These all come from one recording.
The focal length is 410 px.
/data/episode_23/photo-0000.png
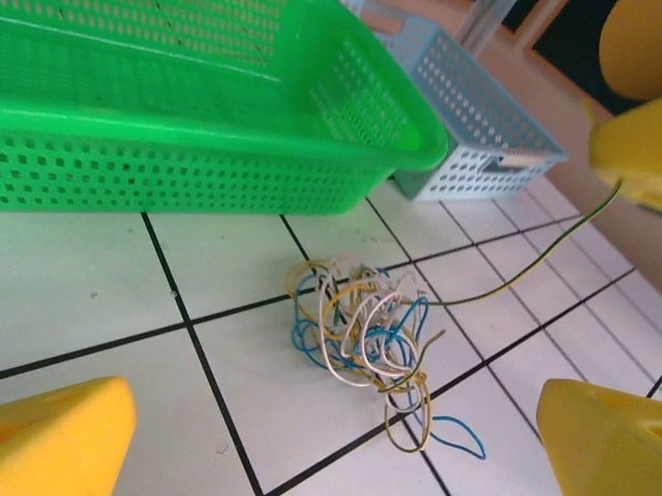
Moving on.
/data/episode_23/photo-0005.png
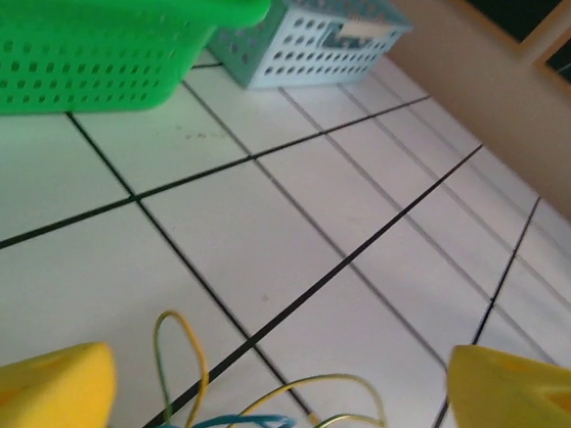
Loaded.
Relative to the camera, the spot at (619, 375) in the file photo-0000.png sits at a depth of 38.3 cm.
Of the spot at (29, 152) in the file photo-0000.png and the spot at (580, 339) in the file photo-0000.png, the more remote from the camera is the spot at (580, 339) in the file photo-0000.png.
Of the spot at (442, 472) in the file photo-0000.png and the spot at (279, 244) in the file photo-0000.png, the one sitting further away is the spot at (279, 244) in the file photo-0000.png.
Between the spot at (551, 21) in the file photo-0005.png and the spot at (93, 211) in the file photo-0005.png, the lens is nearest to the spot at (93, 211) in the file photo-0005.png.
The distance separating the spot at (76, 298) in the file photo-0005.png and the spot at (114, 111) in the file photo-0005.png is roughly 13.2 cm.
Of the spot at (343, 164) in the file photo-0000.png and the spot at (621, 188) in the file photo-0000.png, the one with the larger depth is the spot at (343, 164) in the file photo-0000.png.
